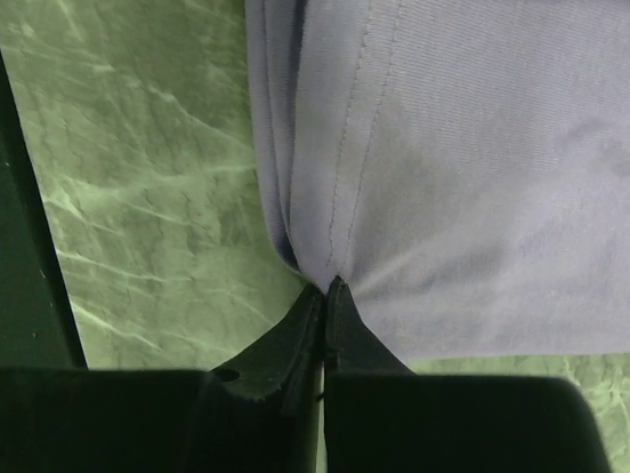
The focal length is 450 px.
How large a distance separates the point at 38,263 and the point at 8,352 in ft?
0.136

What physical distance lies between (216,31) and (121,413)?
0.103 m

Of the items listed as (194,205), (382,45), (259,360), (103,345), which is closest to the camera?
(259,360)

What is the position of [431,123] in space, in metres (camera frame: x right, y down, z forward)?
(0.032, -0.031, 0.122)

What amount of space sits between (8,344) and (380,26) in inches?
6.27

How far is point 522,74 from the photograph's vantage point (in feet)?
0.378

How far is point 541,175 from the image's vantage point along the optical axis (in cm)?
12.8

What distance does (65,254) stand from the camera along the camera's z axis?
0.145 m

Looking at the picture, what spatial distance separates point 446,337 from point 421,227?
47 mm

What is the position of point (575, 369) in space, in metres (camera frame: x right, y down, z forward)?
(0.106, 0.054, 0.175)

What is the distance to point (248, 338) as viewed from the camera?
0.163m

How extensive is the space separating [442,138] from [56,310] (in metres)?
0.137

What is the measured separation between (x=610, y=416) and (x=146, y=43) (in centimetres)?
22.9

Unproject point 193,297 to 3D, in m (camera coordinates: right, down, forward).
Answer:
(-0.041, 0.021, 0.154)

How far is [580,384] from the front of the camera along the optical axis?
0.589 feet

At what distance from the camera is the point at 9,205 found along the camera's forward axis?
0.444 ft

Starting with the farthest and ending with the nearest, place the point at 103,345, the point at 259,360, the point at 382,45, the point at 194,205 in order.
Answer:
the point at 103,345 > the point at 194,205 > the point at 382,45 > the point at 259,360

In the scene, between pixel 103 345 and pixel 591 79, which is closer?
pixel 591 79

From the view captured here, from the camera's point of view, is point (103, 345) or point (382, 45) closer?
point (382, 45)

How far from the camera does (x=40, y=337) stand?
160 mm

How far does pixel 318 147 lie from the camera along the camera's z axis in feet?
0.411

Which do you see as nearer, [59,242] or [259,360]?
[259,360]

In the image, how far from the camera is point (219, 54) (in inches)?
4.56
